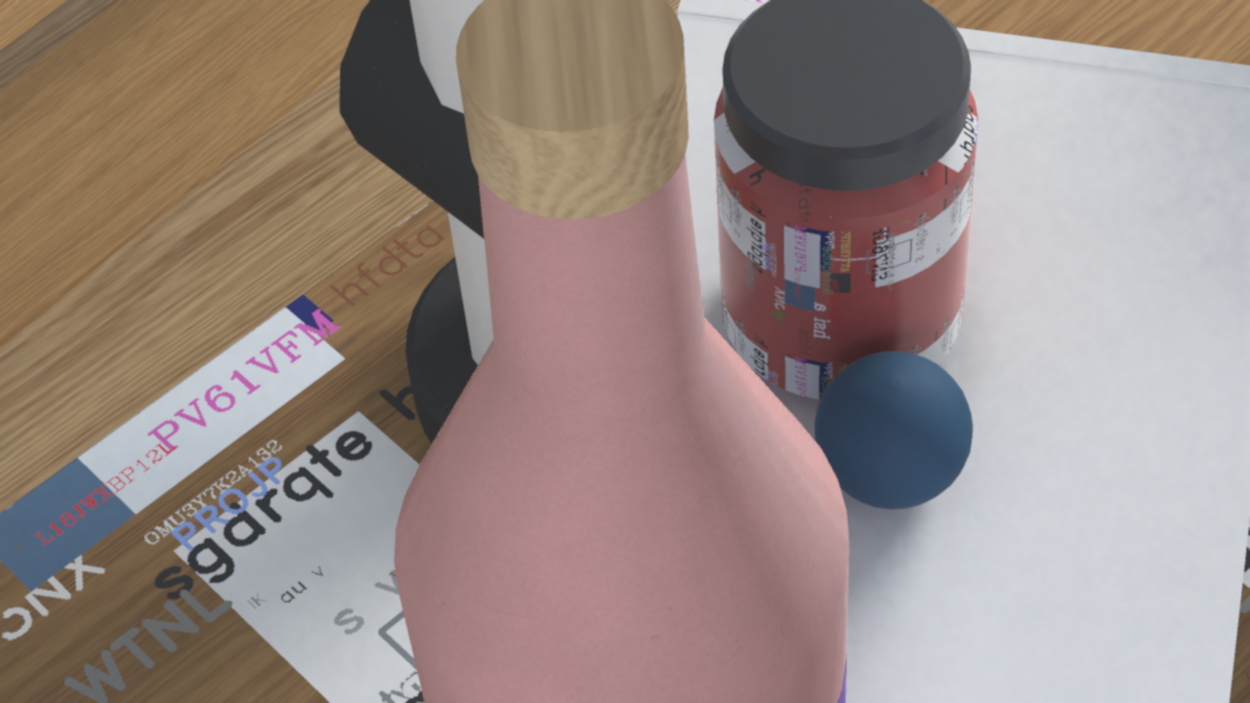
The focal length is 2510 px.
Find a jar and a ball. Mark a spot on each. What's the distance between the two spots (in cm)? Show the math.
Jar: pixel (843, 186), depth ≈ 59.5 cm
Ball: pixel (895, 430), depth ≈ 61.4 cm
Offset across the image ≈ 6.0 cm
Depth offset = 61.4 - 59.5 = 1.9 cm
Straight-line distance = √(offset across the image² + depth offset²) = √(6.0² + 1.9²) = 6.3 cm
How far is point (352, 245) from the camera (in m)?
2.093
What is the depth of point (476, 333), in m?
0.987
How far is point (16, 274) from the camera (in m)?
2.087
